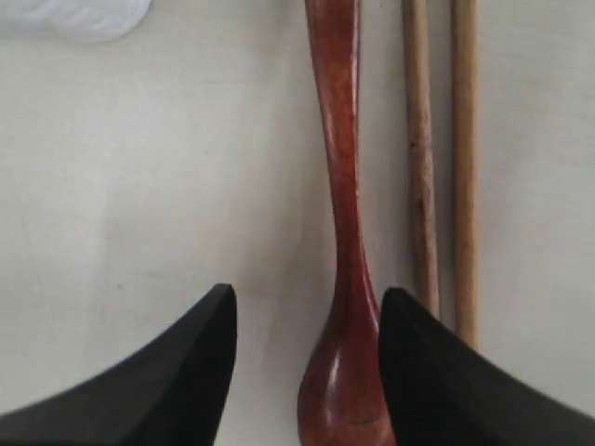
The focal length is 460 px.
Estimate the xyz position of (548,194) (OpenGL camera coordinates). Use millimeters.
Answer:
(76, 3, -139)

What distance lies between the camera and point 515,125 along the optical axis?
13.4 centimetres

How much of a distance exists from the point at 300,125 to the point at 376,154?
0.023 m

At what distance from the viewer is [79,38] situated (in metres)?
0.121

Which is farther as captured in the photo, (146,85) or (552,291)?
(552,291)

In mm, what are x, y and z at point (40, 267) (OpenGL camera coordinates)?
(-74, -18, -133)

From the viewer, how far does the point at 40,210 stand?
0.129m

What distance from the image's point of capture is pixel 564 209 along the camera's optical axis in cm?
14.0

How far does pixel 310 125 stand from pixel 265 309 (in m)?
0.057

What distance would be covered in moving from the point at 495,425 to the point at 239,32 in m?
0.106

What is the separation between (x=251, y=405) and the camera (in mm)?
148

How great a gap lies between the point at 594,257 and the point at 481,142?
5.3 cm

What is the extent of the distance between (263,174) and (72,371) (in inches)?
3.31

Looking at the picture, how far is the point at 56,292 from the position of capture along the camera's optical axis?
135 millimetres

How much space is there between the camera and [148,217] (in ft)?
0.433

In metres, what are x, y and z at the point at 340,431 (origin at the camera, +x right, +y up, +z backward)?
(0.013, -0.065, -0.133)

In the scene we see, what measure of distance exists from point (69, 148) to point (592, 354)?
6.86 inches

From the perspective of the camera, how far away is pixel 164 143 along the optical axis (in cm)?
12.8

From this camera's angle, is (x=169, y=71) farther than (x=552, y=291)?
No

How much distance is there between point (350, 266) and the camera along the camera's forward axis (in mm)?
129
